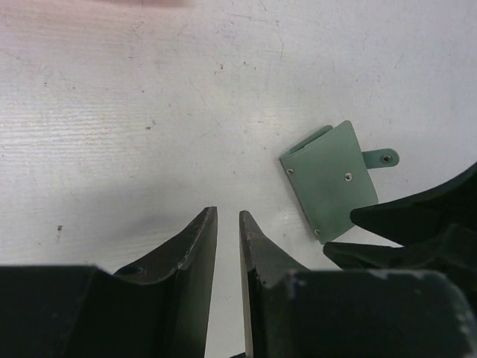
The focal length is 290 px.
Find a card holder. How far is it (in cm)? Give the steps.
Pixel: (326, 167)
Edge pixels: (299, 202), (381, 149)
Span in the image = √((381 - 299)² + (202 - 149)²) = 98 px
Real span ≈ 10.1 cm
Depth = focal length · real span / span in the image = 290 · 10.1 / 98 = 29.9 cm
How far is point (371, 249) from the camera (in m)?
0.20
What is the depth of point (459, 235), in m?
0.14
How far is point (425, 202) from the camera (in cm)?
19.6
